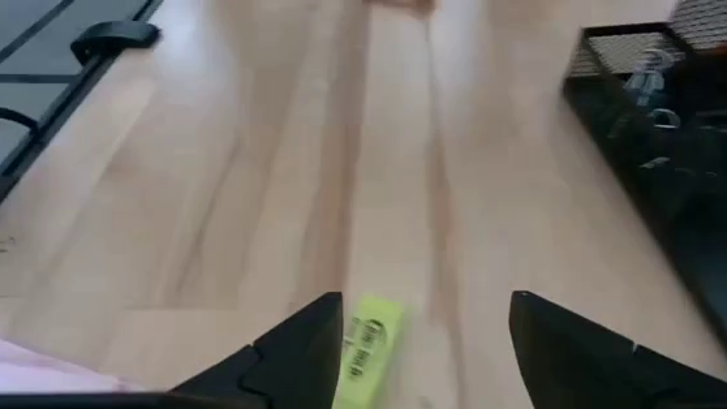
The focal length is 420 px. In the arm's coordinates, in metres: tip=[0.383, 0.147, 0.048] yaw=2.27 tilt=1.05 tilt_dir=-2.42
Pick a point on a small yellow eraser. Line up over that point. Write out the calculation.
Small yellow eraser: at (378, 317)
Spot straight below the gripper: (421, 389)
Offset right in the image ≈ -0.015 m
Offset up in the image ≈ 0.027 m
Image right, in the arm's axes = (cos(yaw), sin(yaw)) = (cos(2.27), sin(2.27)) = (-0.644, 0.765)
Image up, in the arm's axes = (-sin(yaw), cos(yaw)) = (-0.765, -0.644)
Move = offset right × image right + offset up × image up = -0.015 × (-0.644, 0.765) + 0.027 × (-0.765, -0.644) = (-0.011, -0.029) m
Goal = tip + move = (0.383, 0.147) + (-0.011, -0.029) = (0.372, 0.118) m
Distance to move = √((-0.011)² + (-0.029)²) = 0.031 m
Lined up to begin with (within 0.02 m)? 0.031 ≥ 0.02, so no
